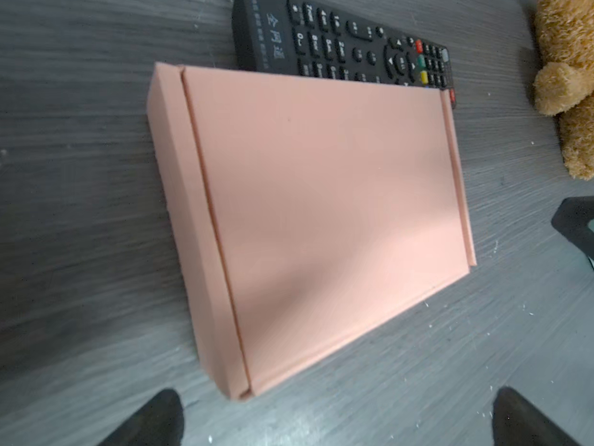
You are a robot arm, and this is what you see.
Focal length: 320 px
> In the approach direction, what's the distance between the fingertips and the black remote in centimetres? Leave out the unit.
13.5
> In which direction and by how much should the end effector translate sideways to align with the black remote in centimetres?
0.6 right
